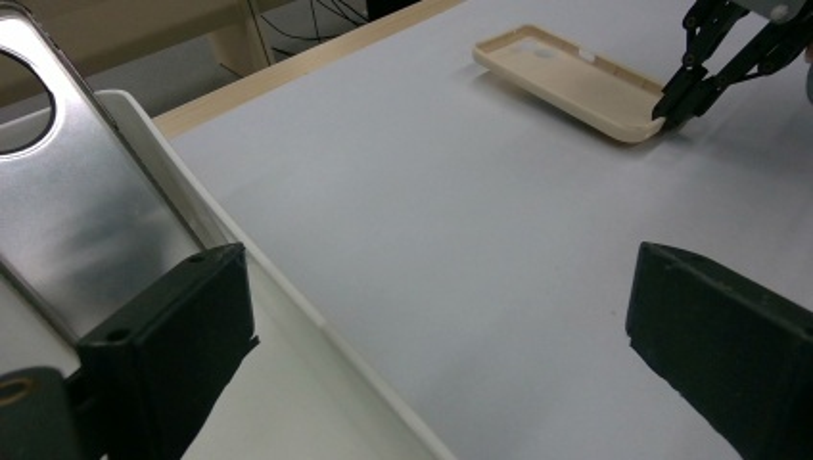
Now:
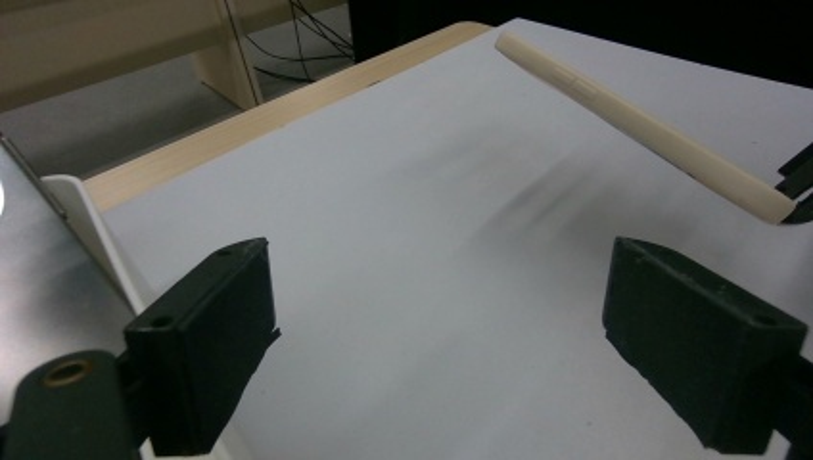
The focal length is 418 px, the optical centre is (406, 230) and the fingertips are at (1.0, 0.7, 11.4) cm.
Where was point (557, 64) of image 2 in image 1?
out of view
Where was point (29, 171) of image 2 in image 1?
[85, 85]
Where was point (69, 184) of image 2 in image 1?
[122, 98]
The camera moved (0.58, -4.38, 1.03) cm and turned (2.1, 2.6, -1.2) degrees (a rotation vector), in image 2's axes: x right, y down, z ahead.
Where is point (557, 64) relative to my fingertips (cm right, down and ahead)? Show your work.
Same point in image 1: out of view, so can't triangulate
Depth by eye ≈ 21.6 cm
Right of the camera ≈ 7.9 cm
Down from the camera ≈ -8.7 cm
From the fingertips = (right, down, depth) − fingertips = (7.9, -8.7, 21.6) − (1.0, 0.7, 11.4) = (6.9, -9.4, 10.2) cm
Would the fingertips close on that exact spot? no
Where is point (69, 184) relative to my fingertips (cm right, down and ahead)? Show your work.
Same point in image 1: (122, 98)
Lens distortion: small
Corrected for the turn = (122, 98) rotated by (-2.1, -2.6, 1.2) degrees = (100, 104)
Shift in y = 104 − 184 = -80 px
Pixels from centre = 104 − 230 = -126 px
Depth = (focal length × move down − pixels from centre × move ahead) / shift = (418 × (-4.38) − (-126) × 1.03) / (-80) = (-1830.84 − (-129.78)) / (-80) = -1701.06 / (-80) = 21.3 cm
Right of the camera ≈ -17.4 cm
Down from the camera ≈ -2.3 cm
From the fingertips = (right, down, depth) − fingertips = (-17.4, -2.3, 21.3) − (1.0, 0.7, 11.4) = (-18.4, -3.0, 9.9) cm
Would the fingertips close on that exact spot? no
